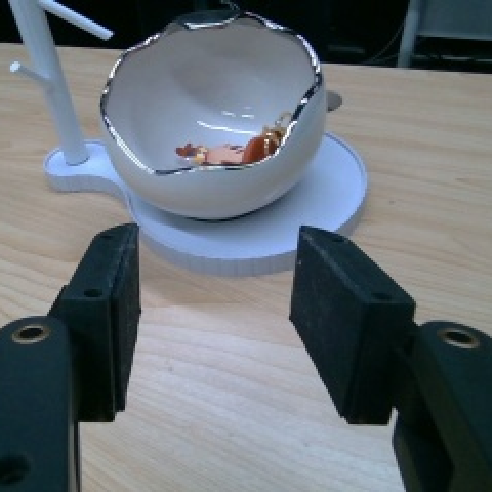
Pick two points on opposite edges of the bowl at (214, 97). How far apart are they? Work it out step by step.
Physical size: about 13.0 cm
Opposite edges: (103, 115), (324, 115)
Size in pixels = 324 - 103 = 221 px
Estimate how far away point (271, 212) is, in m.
0.289
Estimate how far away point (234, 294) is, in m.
0.261
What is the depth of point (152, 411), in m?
0.216
